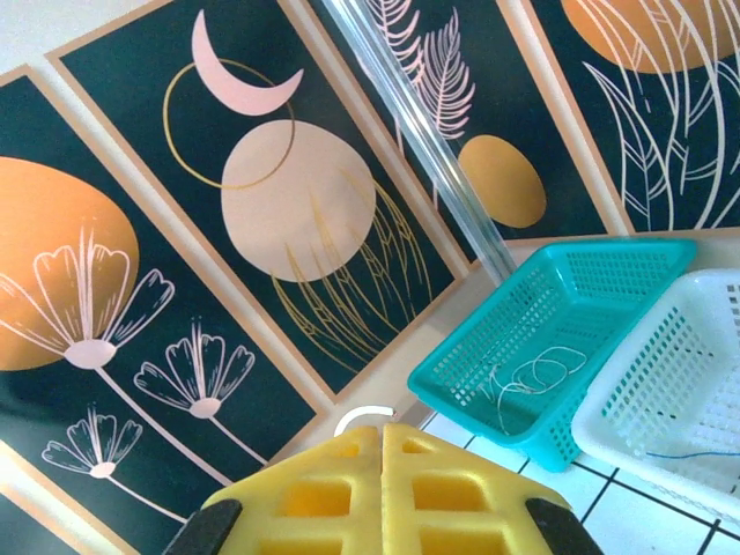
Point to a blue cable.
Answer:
(690, 456)

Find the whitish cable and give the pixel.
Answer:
(364, 413)

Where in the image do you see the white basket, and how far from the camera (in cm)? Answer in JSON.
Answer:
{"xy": [648, 382], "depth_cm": 48.2}

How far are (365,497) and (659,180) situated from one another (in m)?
0.626

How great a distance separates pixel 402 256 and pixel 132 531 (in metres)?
0.581

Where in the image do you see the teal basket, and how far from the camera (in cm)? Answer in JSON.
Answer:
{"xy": [463, 370], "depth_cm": 70.4}

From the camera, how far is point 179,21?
2.059 ft

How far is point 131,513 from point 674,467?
0.676 metres

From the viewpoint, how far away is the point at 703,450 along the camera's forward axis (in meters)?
0.453

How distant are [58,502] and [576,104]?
0.838 meters

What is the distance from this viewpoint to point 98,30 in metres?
0.585

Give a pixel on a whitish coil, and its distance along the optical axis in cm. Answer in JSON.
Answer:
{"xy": [538, 376], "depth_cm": 67.3}

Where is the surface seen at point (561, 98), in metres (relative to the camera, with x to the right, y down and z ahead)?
(0.244, -0.234, 0.578)

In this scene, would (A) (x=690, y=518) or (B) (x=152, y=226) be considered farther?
(B) (x=152, y=226)

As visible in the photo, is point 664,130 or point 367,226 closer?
point 664,130

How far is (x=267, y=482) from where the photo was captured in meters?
0.068

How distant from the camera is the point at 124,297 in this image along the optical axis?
24.20 inches

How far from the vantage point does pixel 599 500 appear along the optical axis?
47.9cm

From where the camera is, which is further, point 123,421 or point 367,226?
point 367,226

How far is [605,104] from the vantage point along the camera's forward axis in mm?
540

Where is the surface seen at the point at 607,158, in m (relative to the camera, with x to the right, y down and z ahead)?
(0.308, -0.160, 0.587)

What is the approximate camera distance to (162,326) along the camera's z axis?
63.8 cm
